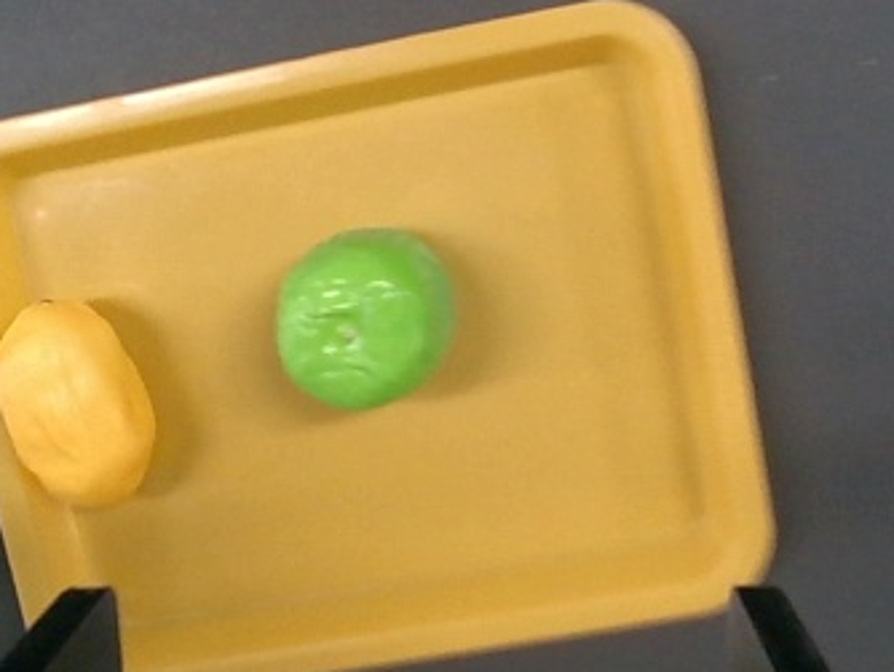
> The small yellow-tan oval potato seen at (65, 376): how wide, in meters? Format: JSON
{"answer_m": 0.053}
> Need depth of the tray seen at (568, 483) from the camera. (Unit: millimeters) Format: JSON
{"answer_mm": 459}
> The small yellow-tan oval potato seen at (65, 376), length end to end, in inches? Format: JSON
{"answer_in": 3.4}
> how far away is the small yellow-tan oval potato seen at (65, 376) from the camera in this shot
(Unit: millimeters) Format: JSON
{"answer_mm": 407}
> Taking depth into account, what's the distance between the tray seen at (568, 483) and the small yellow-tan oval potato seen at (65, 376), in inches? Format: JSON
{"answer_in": 8.5}
